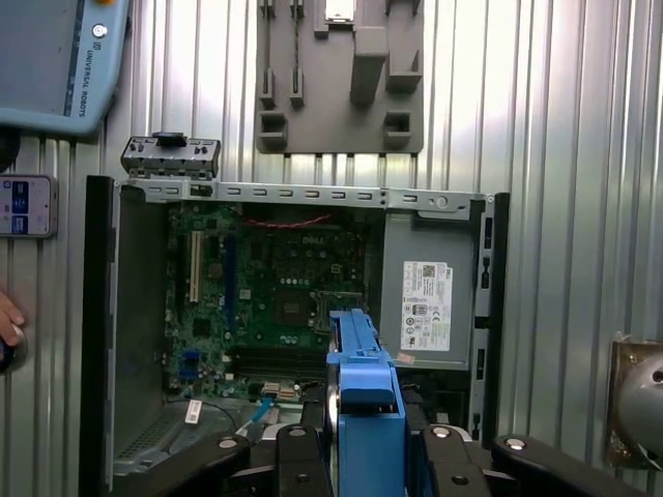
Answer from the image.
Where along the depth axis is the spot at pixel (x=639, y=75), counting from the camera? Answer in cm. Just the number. 50.3
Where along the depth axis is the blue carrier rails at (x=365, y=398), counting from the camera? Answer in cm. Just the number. 13.1
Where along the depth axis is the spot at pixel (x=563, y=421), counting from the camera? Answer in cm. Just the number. 50.8
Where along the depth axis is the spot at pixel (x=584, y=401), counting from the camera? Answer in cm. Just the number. 50.6
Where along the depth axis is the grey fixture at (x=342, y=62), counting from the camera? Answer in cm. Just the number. 50.0
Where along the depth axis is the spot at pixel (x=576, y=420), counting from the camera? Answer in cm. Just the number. 50.7
